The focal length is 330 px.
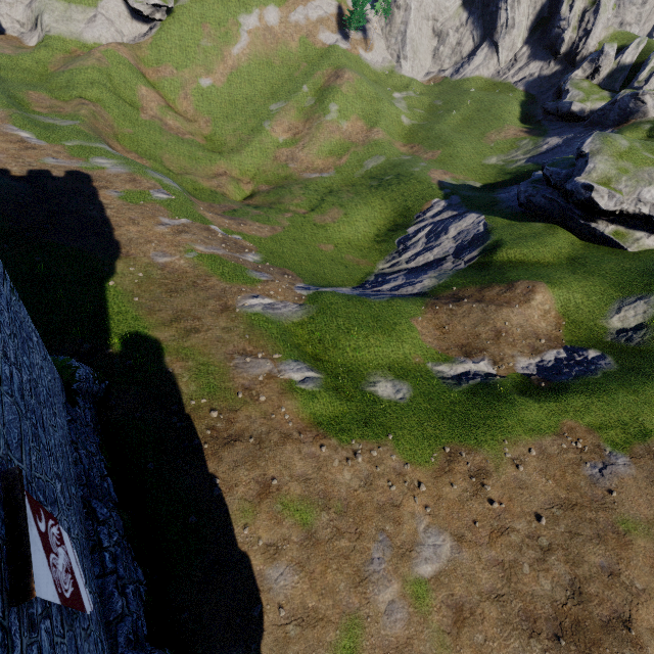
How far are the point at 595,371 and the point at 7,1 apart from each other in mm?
82188

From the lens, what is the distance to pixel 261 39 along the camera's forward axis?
55.2m

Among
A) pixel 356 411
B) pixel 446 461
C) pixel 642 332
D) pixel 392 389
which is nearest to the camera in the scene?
pixel 446 461

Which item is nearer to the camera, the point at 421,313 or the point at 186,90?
the point at 421,313

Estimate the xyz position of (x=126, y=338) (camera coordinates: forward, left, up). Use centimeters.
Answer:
(1762, 1082, -63)

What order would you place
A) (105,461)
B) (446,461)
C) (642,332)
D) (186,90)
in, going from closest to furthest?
(105,461) → (446,461) → (642,332) → (186,90)

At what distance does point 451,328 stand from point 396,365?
6.11 meters

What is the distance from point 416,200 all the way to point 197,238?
90.8 feet

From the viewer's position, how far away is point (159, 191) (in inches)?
1189

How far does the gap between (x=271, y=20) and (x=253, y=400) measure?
68.8 meters

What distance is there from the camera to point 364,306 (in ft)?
79.6

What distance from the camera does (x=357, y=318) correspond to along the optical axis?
23.0m

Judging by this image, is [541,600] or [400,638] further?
[541,600]

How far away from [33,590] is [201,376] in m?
12.8

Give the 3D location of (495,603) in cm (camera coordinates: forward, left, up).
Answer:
(1219, -627, -1030)

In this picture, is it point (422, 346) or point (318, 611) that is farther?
point (422, 346)

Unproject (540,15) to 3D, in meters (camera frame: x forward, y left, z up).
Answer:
(58.34, -38.01, 55.52)

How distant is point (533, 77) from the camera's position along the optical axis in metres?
58.3

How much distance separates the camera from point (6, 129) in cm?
2977

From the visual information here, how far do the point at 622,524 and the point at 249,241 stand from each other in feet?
104

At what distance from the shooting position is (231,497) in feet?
41.1

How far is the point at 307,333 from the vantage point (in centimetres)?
2211

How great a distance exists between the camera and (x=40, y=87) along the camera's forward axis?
3931 centimetres
